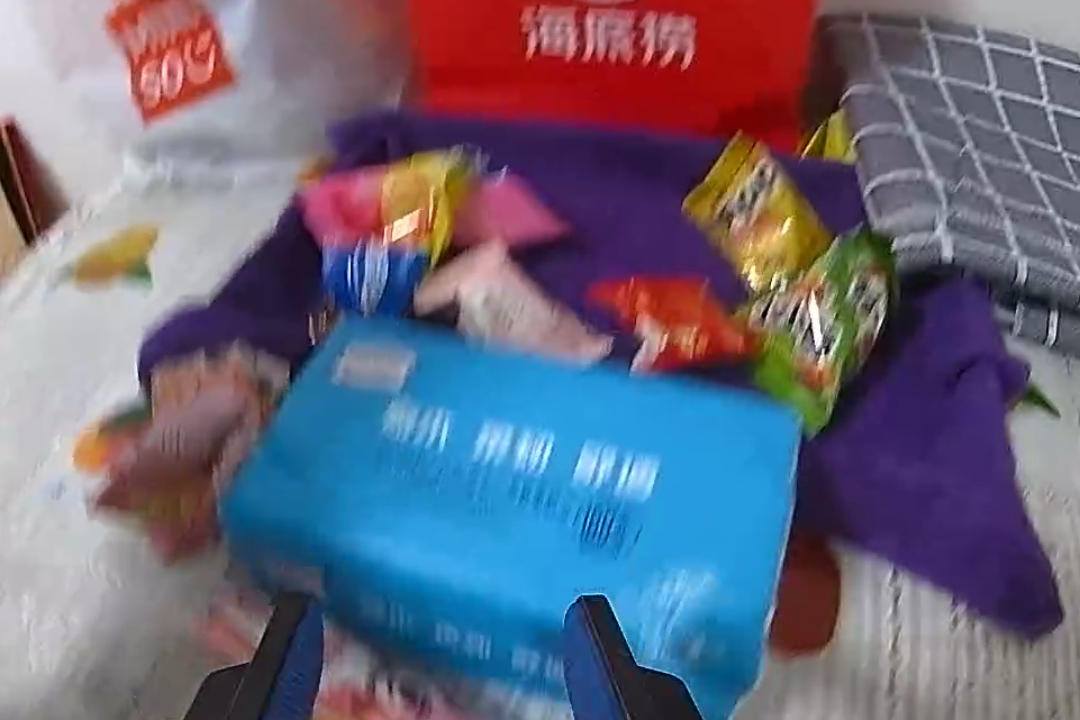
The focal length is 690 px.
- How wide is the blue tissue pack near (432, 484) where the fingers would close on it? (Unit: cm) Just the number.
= 9
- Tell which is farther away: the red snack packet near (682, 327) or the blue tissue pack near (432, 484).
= red snack packet
